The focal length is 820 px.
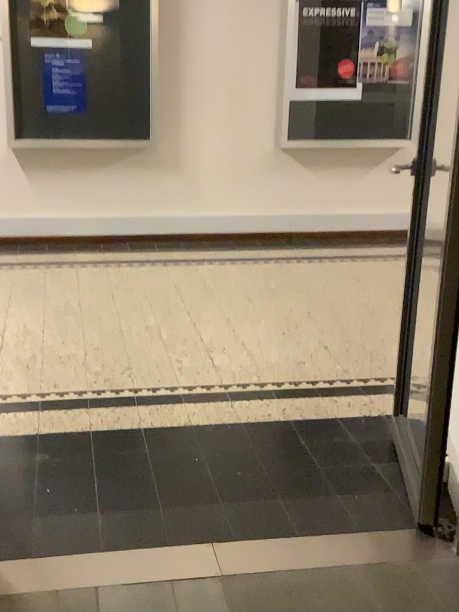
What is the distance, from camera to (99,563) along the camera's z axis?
2.38 meters

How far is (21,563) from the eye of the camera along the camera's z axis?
2.36m

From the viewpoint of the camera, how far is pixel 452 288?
2.42 metres

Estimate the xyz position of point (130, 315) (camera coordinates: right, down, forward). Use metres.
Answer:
(-0.54, 0.05, 4.49)

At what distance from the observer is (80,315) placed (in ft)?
14.7

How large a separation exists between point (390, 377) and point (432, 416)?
1232mm

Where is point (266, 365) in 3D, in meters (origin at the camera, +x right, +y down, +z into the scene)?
(0.17, 0.28, 3.88)

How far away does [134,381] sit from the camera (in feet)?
12.0

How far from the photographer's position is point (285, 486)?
113 inches

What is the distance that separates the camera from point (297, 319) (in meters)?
4.52

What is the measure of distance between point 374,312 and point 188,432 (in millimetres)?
1800

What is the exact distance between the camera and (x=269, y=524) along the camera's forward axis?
261 centimetres

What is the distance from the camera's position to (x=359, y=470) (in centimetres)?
299

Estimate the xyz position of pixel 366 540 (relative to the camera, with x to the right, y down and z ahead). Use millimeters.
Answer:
(412, 704, 2536)
